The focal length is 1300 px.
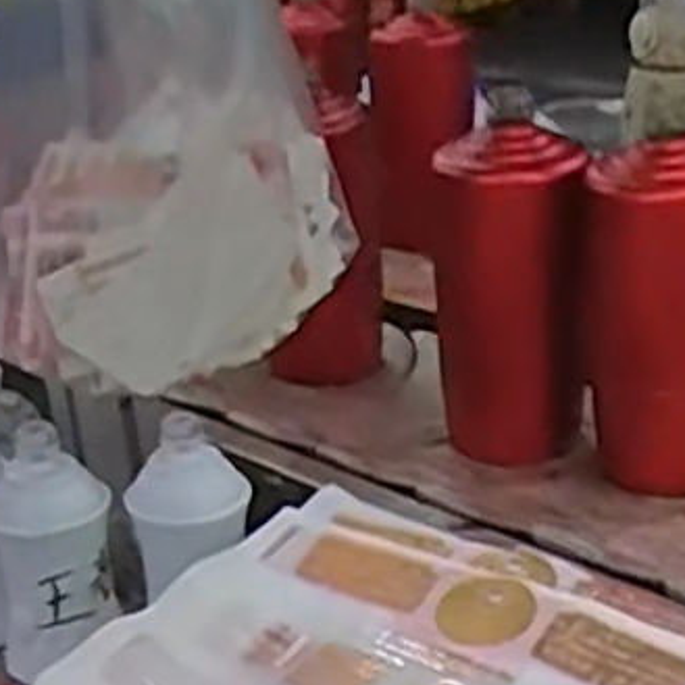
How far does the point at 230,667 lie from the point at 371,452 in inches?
10.43

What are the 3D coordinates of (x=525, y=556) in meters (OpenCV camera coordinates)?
(0.078, 0.091, 0.545)

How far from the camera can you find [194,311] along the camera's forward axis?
21.91 inches

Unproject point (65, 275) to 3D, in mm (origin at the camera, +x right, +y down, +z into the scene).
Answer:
(-110, -26, 523)

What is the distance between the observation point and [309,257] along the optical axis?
1.948 ft

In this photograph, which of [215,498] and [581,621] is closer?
[581,621]

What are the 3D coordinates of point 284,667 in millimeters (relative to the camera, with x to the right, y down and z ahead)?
(-23, 126, 497)

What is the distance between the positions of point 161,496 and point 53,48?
191 mm

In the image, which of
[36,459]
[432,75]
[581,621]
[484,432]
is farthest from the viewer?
[432,75]

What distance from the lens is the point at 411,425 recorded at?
77.5 centimetres

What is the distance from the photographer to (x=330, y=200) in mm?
605

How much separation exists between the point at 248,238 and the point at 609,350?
20.8 centimetres

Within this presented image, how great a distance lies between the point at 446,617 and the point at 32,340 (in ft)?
0.670

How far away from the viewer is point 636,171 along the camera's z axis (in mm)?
627

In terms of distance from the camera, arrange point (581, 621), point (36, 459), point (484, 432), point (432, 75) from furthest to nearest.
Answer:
point (432, 75)
point (484, 432)
point (36, 459)
point (581, 621)

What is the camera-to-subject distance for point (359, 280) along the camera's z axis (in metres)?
0.838

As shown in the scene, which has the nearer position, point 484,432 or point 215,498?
point 215,498

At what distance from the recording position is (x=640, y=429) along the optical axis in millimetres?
665

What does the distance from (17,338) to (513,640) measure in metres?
0.235

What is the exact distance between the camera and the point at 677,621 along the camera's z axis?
50.1 cm

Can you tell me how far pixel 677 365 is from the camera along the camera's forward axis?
0.646 metres
